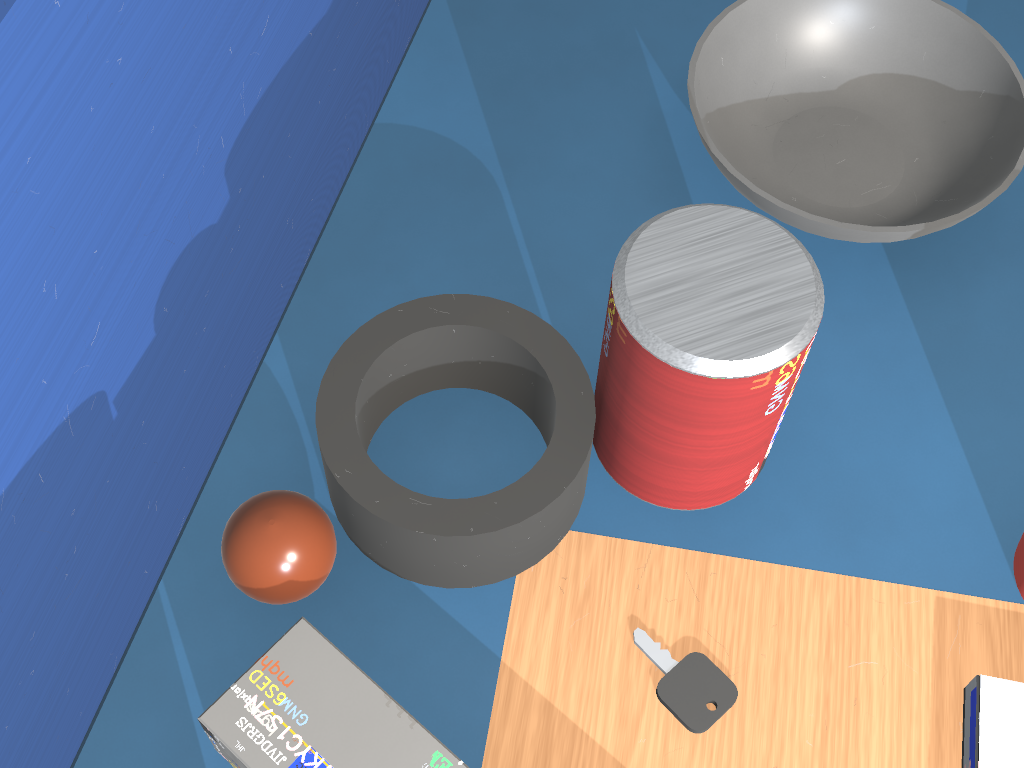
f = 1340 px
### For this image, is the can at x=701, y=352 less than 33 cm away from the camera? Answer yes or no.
no

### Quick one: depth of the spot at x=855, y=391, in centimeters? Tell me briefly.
56.9 cm.

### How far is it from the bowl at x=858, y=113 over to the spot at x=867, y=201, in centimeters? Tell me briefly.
roughly 5.4 cm

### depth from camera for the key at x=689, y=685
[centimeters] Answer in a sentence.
I'd estimate 49.6 cm.

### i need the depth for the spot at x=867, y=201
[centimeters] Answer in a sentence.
The depth is 61.7 cm.

